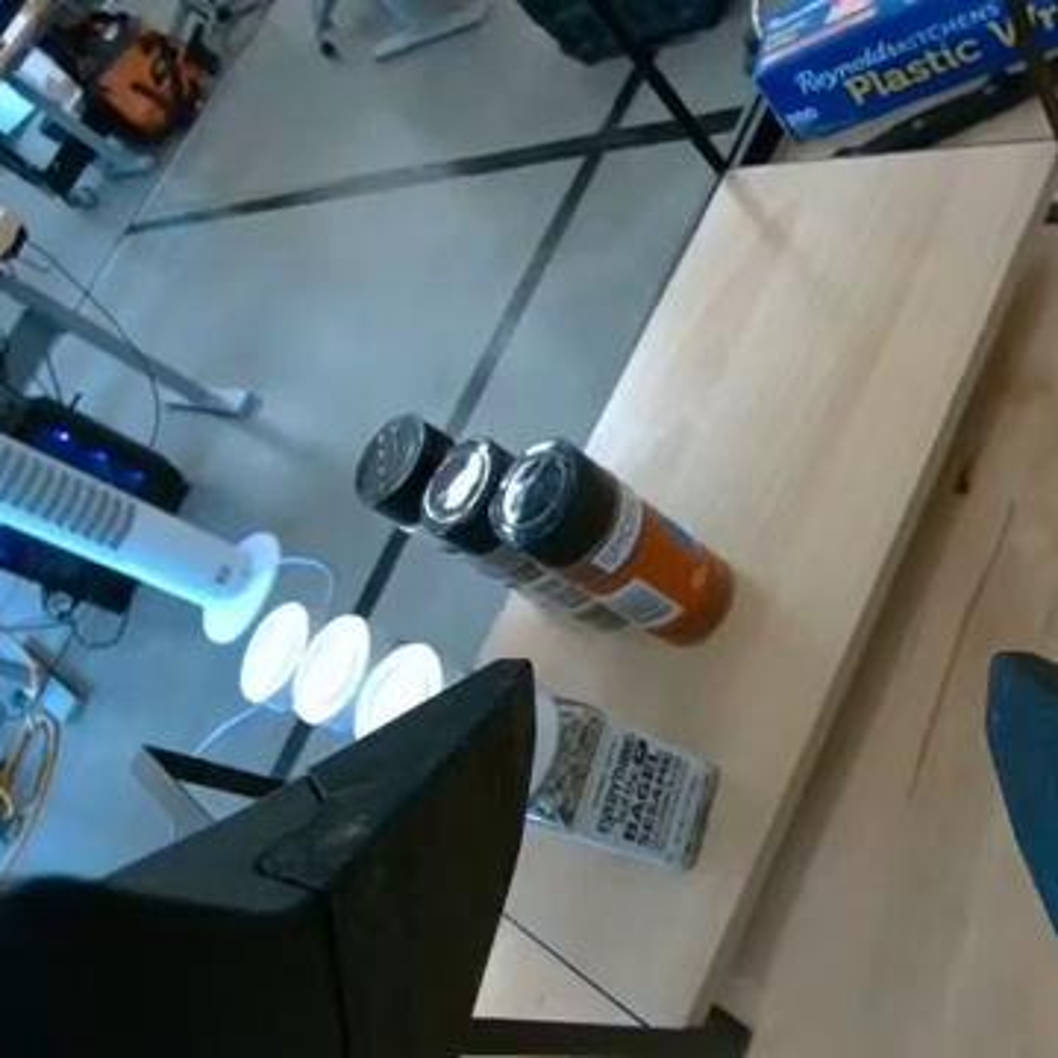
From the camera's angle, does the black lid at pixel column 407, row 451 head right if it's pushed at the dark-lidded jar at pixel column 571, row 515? yes
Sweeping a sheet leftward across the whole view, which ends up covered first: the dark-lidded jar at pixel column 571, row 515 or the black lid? the dark-lidded jar
